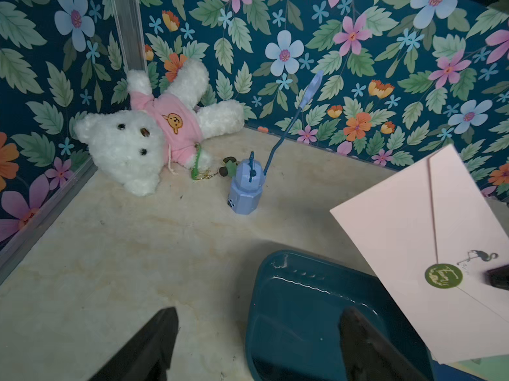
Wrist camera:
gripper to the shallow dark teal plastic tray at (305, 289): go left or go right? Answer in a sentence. From the hand's current position, the shallow dark teal plastic tray at (305, 289) is to the right.
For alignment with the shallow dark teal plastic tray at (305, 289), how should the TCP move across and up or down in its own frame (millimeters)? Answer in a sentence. In the end effector's frame, pointing the fingers straight at the shallow dark teal plastic tray at (305, 289) calls for a shift of 72 millimeters to the right and 207 millimeters down.
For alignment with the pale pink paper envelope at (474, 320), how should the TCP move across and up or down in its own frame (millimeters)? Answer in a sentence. The in-plane displacement from the gripper axis to the pale pink paper envelope at (474, 320) amounts to 221 millimeters to the right and 124 millimeters down.
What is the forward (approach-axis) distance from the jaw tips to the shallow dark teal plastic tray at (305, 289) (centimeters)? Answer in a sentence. The gripper's remaining advance to be level with the shallow dark teal plastic tray at (305, 289) is 19.5 centimeters.
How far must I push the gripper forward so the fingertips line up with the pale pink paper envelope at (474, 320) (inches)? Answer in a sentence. The fingertips would draw level with the pale pink paper envelope at (474, 320) after a forward move of 3.3 inches.
